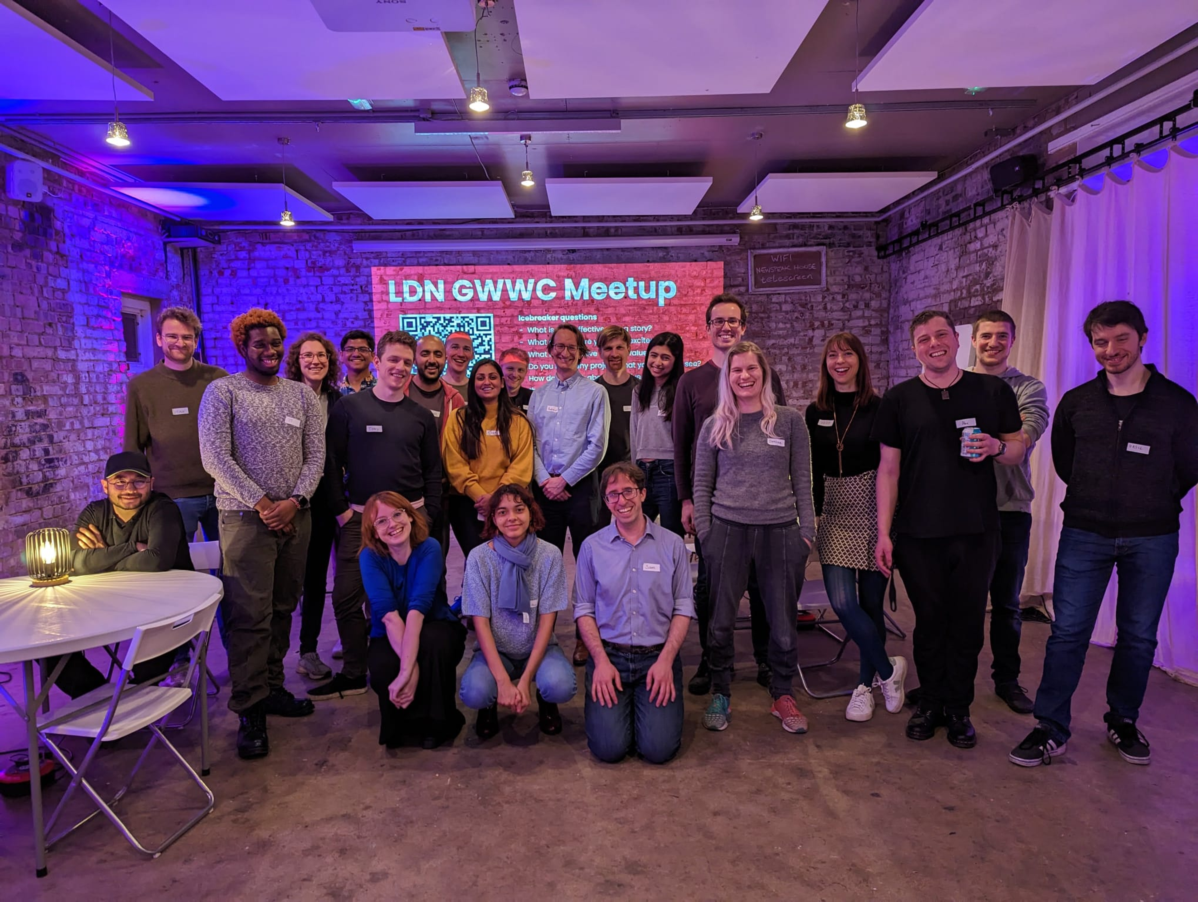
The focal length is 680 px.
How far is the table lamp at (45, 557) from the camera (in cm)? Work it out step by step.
Edges: (48, 527), (48, 586)
Physical size ≈ 21.3 cm
Size in pixels = 586 - 527 = 59 px
Depth = focal length · physical size / size in pixels = 680 · 21.3 / 59 = 245.5 cm
